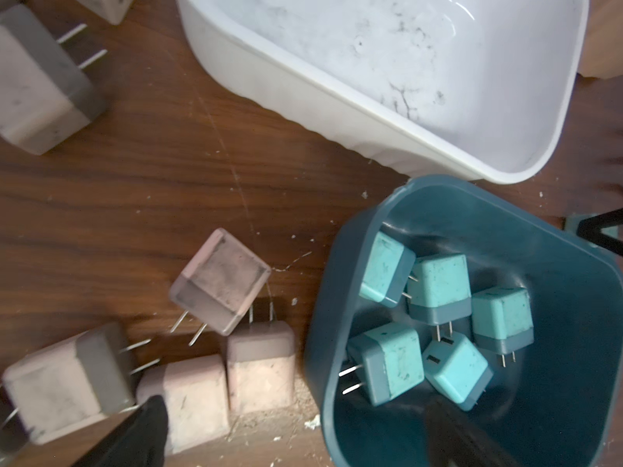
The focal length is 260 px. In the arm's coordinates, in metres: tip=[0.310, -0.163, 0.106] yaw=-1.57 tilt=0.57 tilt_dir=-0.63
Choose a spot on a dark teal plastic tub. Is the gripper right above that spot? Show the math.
Dark teal plastic tub: pixel (542, 409)
Where the gripper would land: (256, 339)
Error right in the image ≈ 0.243 m
Error up in the image ≈ -0.081 m
Image right, in the arm's axes = (cos(yaw), sin(yaw)) = (cos(-1.57), sin(-1.57)) = (0.001, -1.000)
Image up, in the arm's axes = (-sin(yaw), cos(yaw)) = (1.000, 0.001)
Move = error right × image right + error up × image up = 0.243 × (0.001, -1.000) + (-0.081) × (1.000, 0.001) = (-0.081, -0.243) m
Goal = tip + move = (0.310, -0.163) + (-0.081, -0.243) = (0.229, -0.406) m
Length of the move = √((-0.081)² + (-0.243)²) = 0.256 m
Lined up (within 0.02 m)? 0.256 ≥ 0.02, so no
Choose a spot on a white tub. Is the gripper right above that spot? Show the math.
White tub: pixel (493, 141)
Where the gripper would land: (256, 339)
Error right in the image ≈ 0.174 m
Error up in the image ≈ 0.121 m
Image right, in the arm's axes = (cos(yaw), sin(yaw)) = (cos(-1.57), sin(-1.57)) = (0.001, -1.000)
Image up, in the arm's axes = (-sin(yaw), cos(yaw)) = (1.000, 0.001)
Move = error right × image right + error up × image up = 0.174 × (0.001, -1.000) + 0.121 × (1.000, 0.001) = (0.121, -0.174) m
Goal = tip + move = (0.310, -0.163) + (0.121, -0.174) = (0.431, -0.337) m
Length of the move = √(0.121² + (-0.174)²) = 0.212 m
Lined up (within 0.02 m)? 0.212 ≥ 0.02, so no
